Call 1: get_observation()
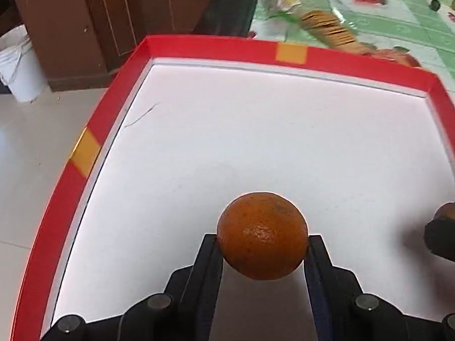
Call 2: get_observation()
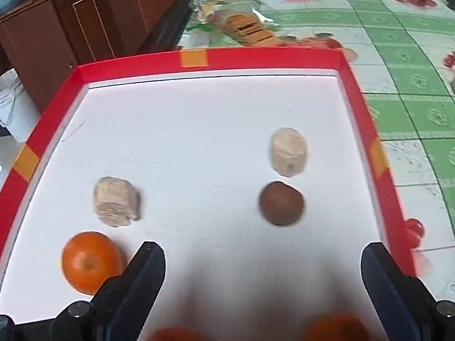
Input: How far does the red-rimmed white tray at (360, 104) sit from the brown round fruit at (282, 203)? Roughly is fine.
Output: approx 0.10 meters
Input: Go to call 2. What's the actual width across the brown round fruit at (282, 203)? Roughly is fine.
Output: Around 0.03 meters, I'd say.
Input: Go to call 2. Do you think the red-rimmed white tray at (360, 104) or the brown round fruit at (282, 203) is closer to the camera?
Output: Closer: the brown round fruit
